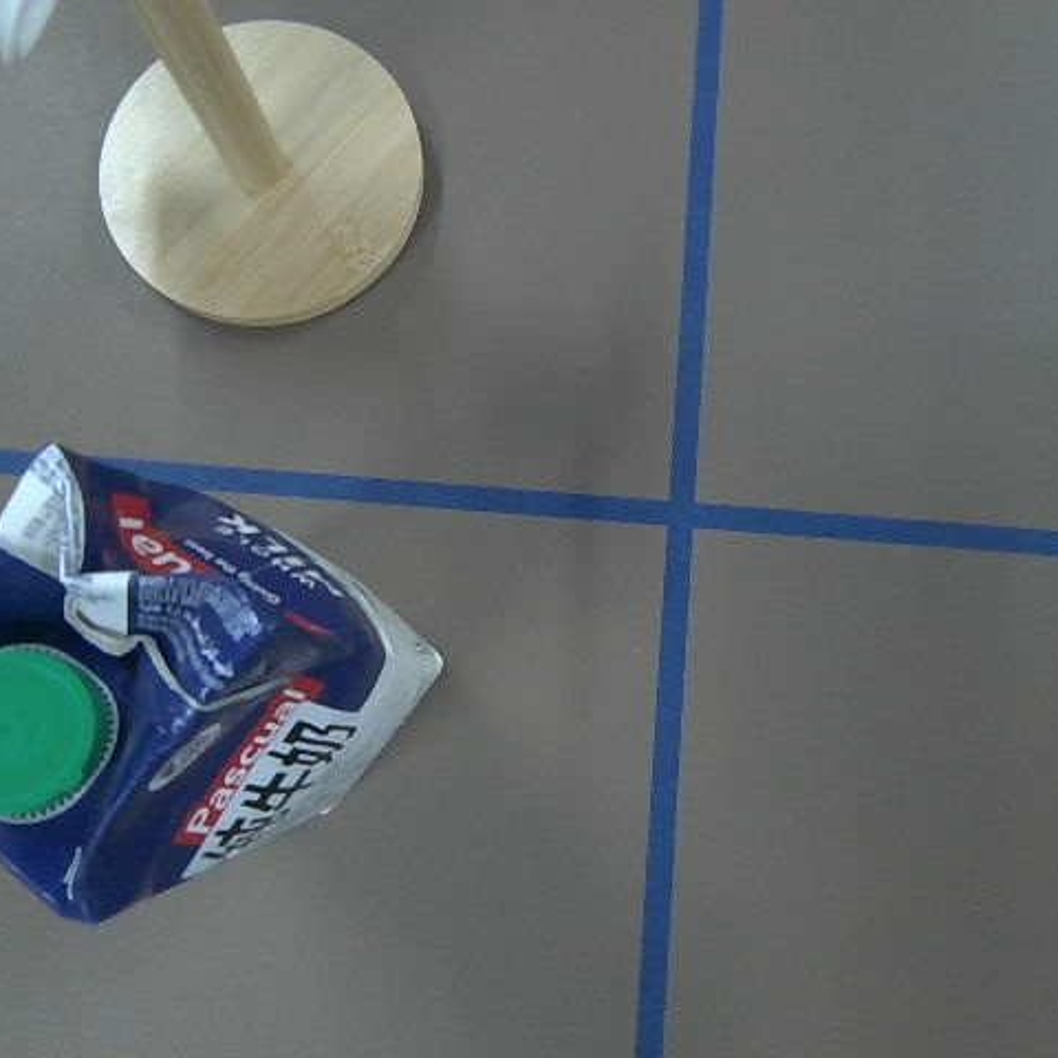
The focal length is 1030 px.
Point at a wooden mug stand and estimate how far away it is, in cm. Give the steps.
Position in the image: (261, 175)
Endpoints: (104, 141), (418, 197)
Size in pixels = √((418 - 104)² + (197 - 141)²) = 319 px
True size ≈ 12.8 cm
Distance from the camera = focal length · true size / size in pixels = 1030 · 12.8 / 319 = 41.3 cm
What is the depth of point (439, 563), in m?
0.394
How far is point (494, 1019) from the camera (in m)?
0.369
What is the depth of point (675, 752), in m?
0.384
